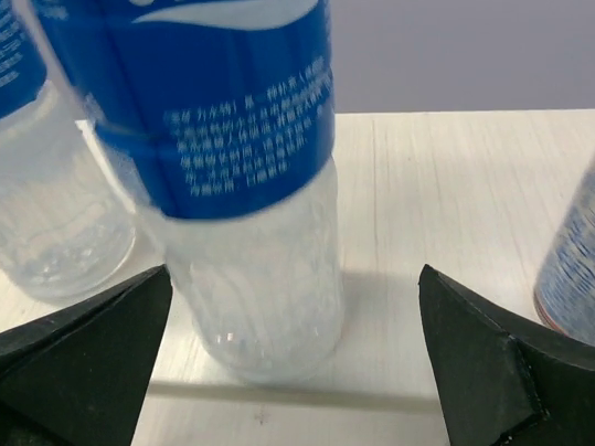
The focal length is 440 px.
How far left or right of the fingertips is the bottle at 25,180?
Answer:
left by 10.3 cm
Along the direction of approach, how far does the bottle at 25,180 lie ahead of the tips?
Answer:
3.7 cm
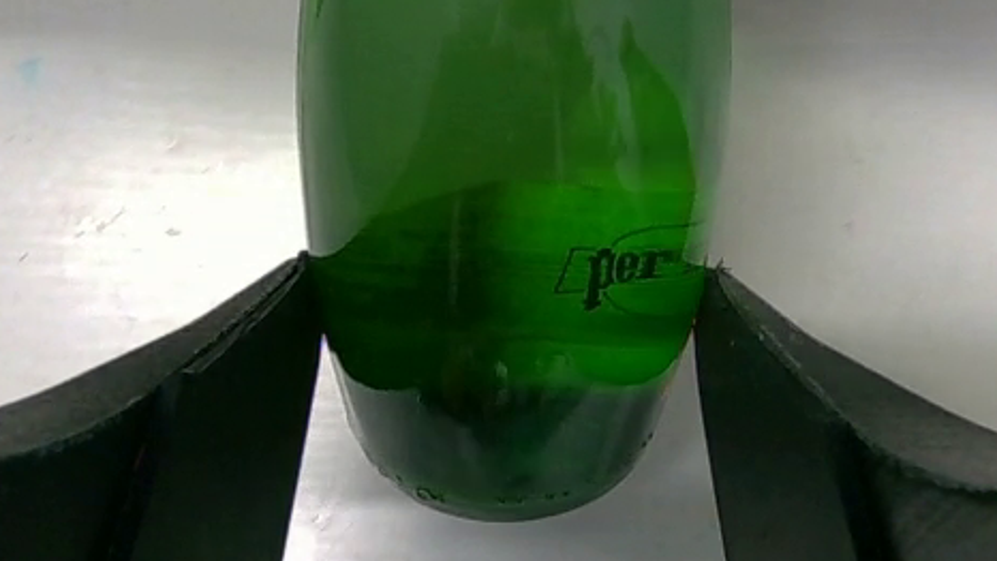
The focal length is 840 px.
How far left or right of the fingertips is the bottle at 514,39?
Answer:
right by 0.2 cm
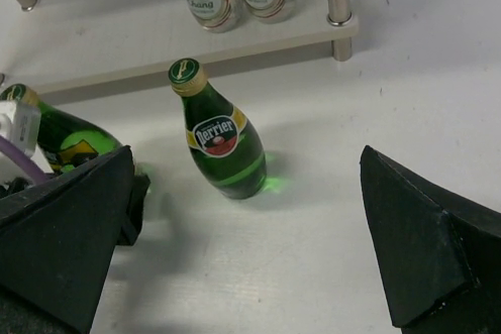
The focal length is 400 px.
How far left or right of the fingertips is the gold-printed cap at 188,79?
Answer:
left by 4.8 cm
